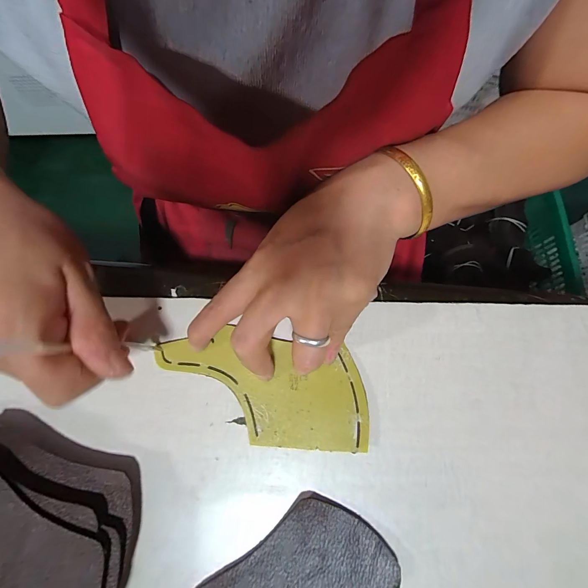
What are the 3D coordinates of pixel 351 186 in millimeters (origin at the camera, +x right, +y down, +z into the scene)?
(34, -63, 187)

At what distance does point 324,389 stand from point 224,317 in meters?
0.085

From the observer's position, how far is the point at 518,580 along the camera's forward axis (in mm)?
196

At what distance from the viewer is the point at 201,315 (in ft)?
0.685

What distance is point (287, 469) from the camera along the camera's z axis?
0.211 m

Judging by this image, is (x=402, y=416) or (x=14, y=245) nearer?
(x=14, y=245)

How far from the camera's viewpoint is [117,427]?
215 millimetres

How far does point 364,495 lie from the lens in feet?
0.680

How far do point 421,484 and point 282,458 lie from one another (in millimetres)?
93

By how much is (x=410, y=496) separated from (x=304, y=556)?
3.02 inches

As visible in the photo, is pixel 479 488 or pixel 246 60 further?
pixel 479 488

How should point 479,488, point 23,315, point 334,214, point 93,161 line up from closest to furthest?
point 23,315 → point 334,214 → point 479,488 → point 93,161

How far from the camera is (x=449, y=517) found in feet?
0.677

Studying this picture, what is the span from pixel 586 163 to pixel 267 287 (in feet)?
0.819

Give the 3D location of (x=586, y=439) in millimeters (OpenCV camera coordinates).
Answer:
(203, 101, 222)

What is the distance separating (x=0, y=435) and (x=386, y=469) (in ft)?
0.796

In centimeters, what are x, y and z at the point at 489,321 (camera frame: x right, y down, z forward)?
(14.7, 2.1, 24.1)

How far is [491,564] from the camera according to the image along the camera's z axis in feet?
0.651

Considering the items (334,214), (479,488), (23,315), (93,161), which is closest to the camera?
(23,315)

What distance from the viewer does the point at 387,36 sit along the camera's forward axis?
0.489ft

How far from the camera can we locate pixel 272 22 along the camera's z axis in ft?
0.469
